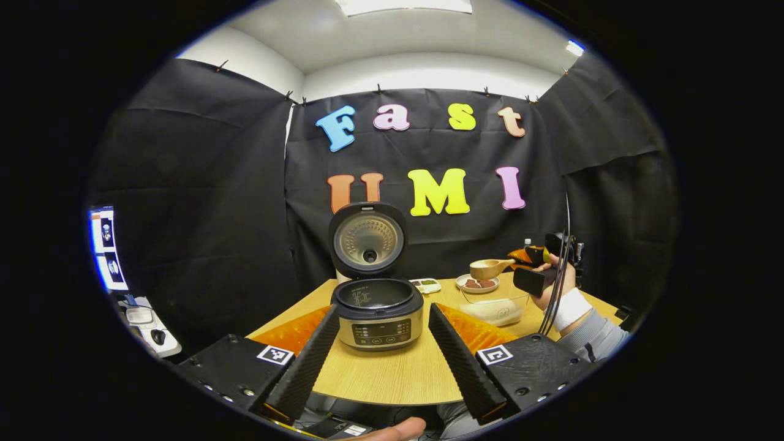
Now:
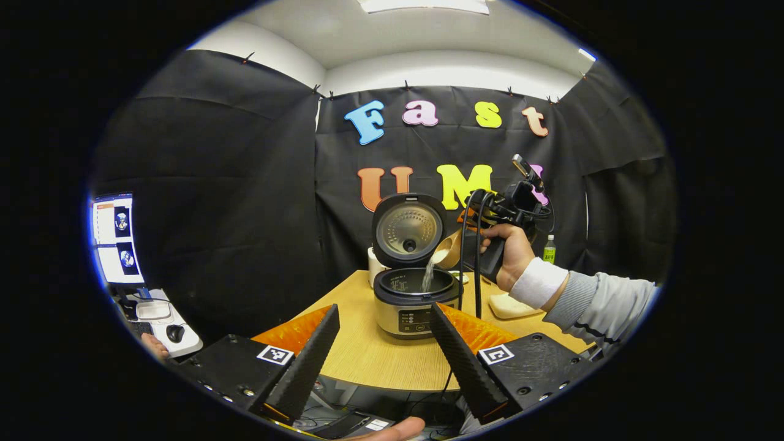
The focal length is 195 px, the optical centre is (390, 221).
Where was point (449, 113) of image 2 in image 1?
[422, 116]
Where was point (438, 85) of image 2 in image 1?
[412, 88]
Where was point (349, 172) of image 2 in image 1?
[319, 180]
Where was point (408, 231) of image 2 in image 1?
[368, 241]
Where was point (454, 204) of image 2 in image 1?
[426, 210]
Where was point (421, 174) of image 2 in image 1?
[392, 180]
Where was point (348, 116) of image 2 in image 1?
[319, 123]
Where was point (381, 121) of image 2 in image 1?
[352, 127]
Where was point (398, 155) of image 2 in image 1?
[368, 161]
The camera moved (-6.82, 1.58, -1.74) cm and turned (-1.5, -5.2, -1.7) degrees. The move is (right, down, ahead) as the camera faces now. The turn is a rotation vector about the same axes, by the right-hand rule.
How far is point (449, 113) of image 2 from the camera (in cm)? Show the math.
In image 1: (422, 116)
Lens distortion: too large to triangulate
Depth: about 107.5 cm
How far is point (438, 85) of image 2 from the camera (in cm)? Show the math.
In image 1: (412, 88)
Lens distortion: too large to triangulate
Depth: about 107.9 cm
